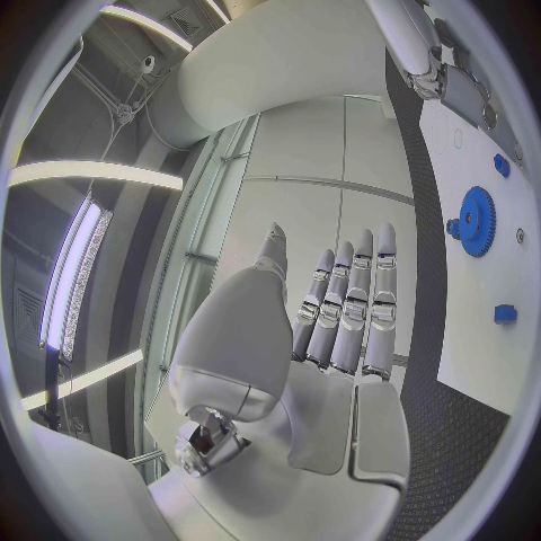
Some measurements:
> What's the distance to the surface at (x=381, y=180) from the camera position in centimeters? Digits only.
91.2
> What's the distance to the surface at (x=276, y=185) from the camera position in centimeters? Digits only.
123.0
> What's the distance to the surface at (x=360, y=212) from the camera position in centimeters? Digits only.
93.6
> What's the distance to the surface at (x=364, y=185) from the camera position in centimeters? Digits only.
95.5
> What's the distance to the surface at (x=182, y=163) from the camera position in centimeters? Digits only.
163.3
> What's the distance to the surface at (x=374, y=143) from the camera position in centimeters? Digits only.
98.1
